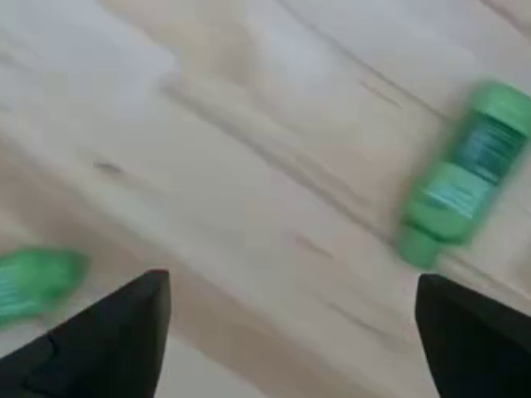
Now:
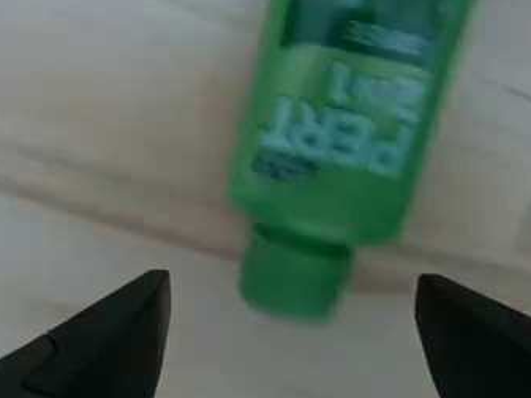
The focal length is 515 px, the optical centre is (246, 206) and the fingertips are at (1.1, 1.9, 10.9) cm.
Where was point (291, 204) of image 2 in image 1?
[428, 217]
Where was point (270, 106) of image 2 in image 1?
[431, 180]
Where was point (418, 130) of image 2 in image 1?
[482, 204]
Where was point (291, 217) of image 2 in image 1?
[426, 221]
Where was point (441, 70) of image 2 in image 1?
[497, 187]
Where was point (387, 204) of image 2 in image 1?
[464, 227]
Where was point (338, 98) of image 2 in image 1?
[459, 185]
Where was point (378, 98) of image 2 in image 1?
[472, 189]
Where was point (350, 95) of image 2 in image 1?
[464, 185]
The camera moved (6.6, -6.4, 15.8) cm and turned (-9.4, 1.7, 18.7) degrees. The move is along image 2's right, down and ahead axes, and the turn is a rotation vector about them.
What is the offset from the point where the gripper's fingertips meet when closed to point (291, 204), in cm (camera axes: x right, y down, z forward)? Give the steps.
In image 1: (428, 217)
Lens distortion: small
Corrected for the turn = (428, 217) rotated by (9.4, -1.7, -18.7) degrees = (395, 76)
Parallax in y = 76 − 204 = -128 px
Pixels from centre = 76 − 206 = -130 px
Depth = (focal length × move down − pixels from centre × move ahead) ÷ parallax = (515 × (-6.4) − (-130) × 15.8) ÷ (-128) = (-3296 − (-2054)) ÷ (-128) = -1242 ÷ (-128) = 9.7 cm
Right of the camera = (x − centre x) × depth ÷ focal length = (291 − 246) × 9.7 ÷ 515 = 0.8 cm
Down from the camera = (y − centre y) × depth ÷ focal length = (204 − 206) × 9.7 ÷ 515 = 0.0 cm
Offset = (right, down, depth) − fingertips = (0.8, 0.0, 9.7) − (1.1, 1.9, 10.9) = (-0.3, -1.9, -1.2) cm
Between the fingers? no
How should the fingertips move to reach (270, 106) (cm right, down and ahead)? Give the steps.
In image 1: (431, 180)
Lens distortion: small
Corrected for the turn = (431, 180) rotated by (9.4, -1.7, -18.7) degrees = (387, 39)
Parallax in x = 387 − 270 = 117 px
Pixels from centre = 387 − 246 = 141 px
Depth = (focal length × move right − pixels from centre × move ahead) ÷ parallax = (515 × 6.6 − 141 × 15.8) ÷ 117 = (3399 − 2227.8) ÷ 117 = 1171.2 ÷ 117 = 10.0 cm
Right of the camera = (x − centre x) × depth ÷ focal length = (270 − 246) × 10.0 ÷ 515 = 0.5 cm
Down from the camera = (y − centre y) × depth ÷ focal length = (106 − 206) × 10.0 ÷ 515 = -1.9 cm
Offset = (right, down, depth) − fingertips = (0.5, -1.9, 10.0) − (1.1, 1.9, 10.9) = (-0.6, -3.8, -0.9) cm
Between the fingers? no
